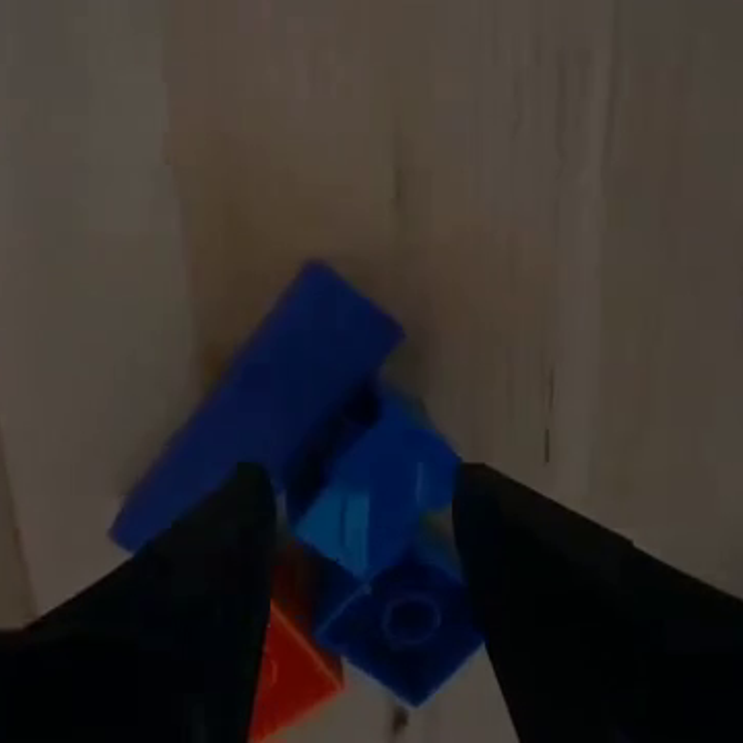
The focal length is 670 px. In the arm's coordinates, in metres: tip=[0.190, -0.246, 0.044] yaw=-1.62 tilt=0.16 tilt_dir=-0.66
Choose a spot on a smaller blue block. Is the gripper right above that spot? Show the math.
Smaller blue block: at (397, 622)
Going straight down, the gripper lands at: (352, 457)
Offset right in the picture ≈ 0.011 m
Offset up in the picture ≈ -0.043 m
Picture right, in the arm's axes = (cos(yaw), sin(yaw)) = (cos(-1.62), sin(-1.62)) = (-0.049, -0.999)
Picture up, in the arm's axes = (-sin(yaw), cos(yaw)) = (0.999, -0.049)
Move = offset right × picture right + offset up × picture up = 0.011 × (-0.049, -0.999) + (-0.043) × (0.999, -0.049) = (-0.043, -0.009) m
Goal = tip + move = (0.190, -0.246) + (-0.043, -0.009) = (0.147, -0.255) m
Distance to move = √((-0.043)² + (-0.009)²) = 0.044 m
Lined up (within 0.02 m)? 0.044 ≥ 0.02, so no
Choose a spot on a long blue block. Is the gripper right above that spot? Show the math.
Long blue block: at (256, 405)
Going straight down, the gripper lands at: (352, 457)
Offset right in the picture ≈ -0.018 m
Offset up in the picture ≈ 0.007 m
Picture right, in the arm's axes = (cos(yaw), sin(yaw)) = (cos(-1.62), sin(-1.62)) = (-0.049, -0.999)
Picture up, in the arm's axes = (-sin(yaw), cos(yaw)) = (0.999, -0.049)
Move = offset right × picture right + offset up × picture up = -0.018 × (-0.049, -0.999) + 0.007 × (0.999, -0.049) = (0.008, 0.018) m
Goal = tip + move = (0.190, -0.246) + (0.008, 0.018) = (0.198, -0.228) m
Distance to move = √(0.008² + 0.018²) = 0.01970 m
Lined up (within 0.02 m)? 0.01970 < 0.02, so yes
